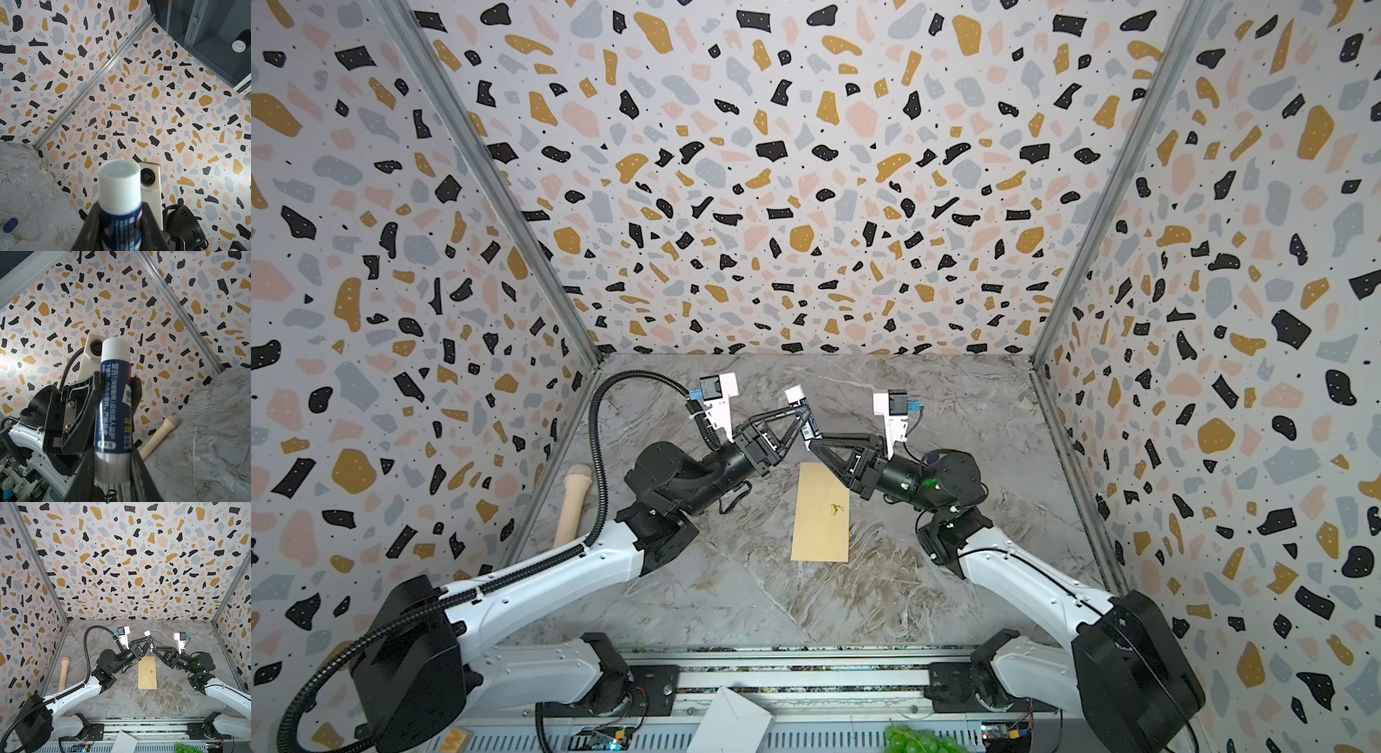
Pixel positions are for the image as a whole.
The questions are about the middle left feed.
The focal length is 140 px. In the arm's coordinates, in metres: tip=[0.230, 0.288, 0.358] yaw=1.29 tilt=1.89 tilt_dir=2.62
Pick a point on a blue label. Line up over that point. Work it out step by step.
Blue label: at (114, 403)
Spot straight below the gripper: (110, 455)
Offset right in the picture ≈ 0.021 m
Offset up in the picture ≈ 0.000 m
Picture right, in the arm's axes = (cos(yaw), sin(yaw)) = (cos(1.29), sin(1.29)) = (0.277, 0.961)
Picture up, in the arm's axes = (-sin(yaw), cos(yaw)) = (-0.961, 0.277)
Move = offset right · picture right + offset up · picture up = 0.021 · (0.277, 0.961) + 0.000 · (-0.961, 0.277) = (0.006, 0.020) m
Target = tip + move = (0.230, 0.288) + (0.006, 0.020) = (0.236, 0.308) m
Length of the move = √(0.006² + 0.020²) = 0.021 m
Lined up to begin with (within 0.02 m)? 0.021 ≥ 0.02, so no
